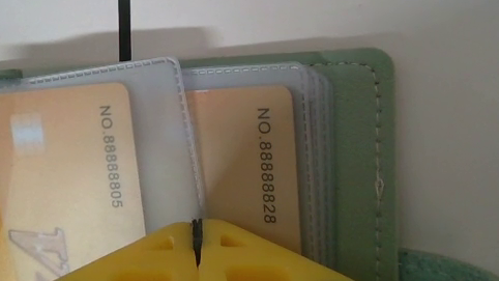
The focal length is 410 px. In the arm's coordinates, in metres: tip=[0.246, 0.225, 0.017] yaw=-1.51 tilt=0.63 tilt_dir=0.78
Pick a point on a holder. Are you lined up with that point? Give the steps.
Holder: pixel (356, 151)
Where the gripper would land if lowered straight down: (216, 232)
Gap right in the image ~ 0.033 m
Gap up in the image ~ 0.022 m
Image right, in the arm's axes = (cos(yaw), sin(yaw)) = (cos(-1.51), sin(-1.51)) = (0.061, -0.998)
Image up, in the arm's axes = (-sin(yaw), cos(yaw)) = (0.998, 0.061)
Move = gap right * image right + gap up * image up = 0.033 * (0.061, -0.998) + 0.022 * (0.998, 0.061) = (0.024, -0.032) m
New position = tip + move = (0.246, 0.225) + (0.024, -0.032) = (0.270, 0.193) m
Distance to move = sqrt(0.024**2 + (-0.032)**2) = 0.040 m
Lined up (within 0.02 m)? 0.040 >= 0.02, so no
